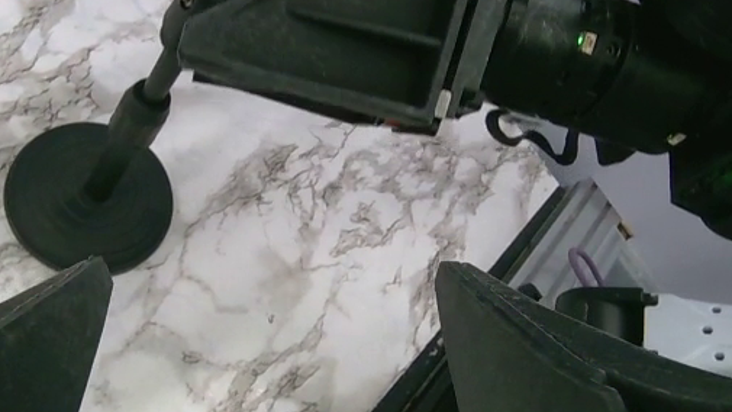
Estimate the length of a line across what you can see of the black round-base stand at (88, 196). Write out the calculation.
Physical size: about 10.9 cm
Edge pixels: (4, 188), (173, 205)
Apparent size = sqrt((173 - 4)^2 + (205 - 188)^2) = 170 px
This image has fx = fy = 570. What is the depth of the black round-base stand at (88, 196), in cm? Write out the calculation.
Distance from the camera = focal length * physical size / apparent size = 570 * 10.9 / 170 = 36.5 cm
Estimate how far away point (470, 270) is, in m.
0.13
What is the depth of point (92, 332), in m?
0.14
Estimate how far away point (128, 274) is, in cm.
38.7
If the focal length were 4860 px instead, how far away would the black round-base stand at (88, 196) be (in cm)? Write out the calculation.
Distance from the camera = focal length * physical size / apparent size = 4860 * 10.9 / 170 = 311.6 cm
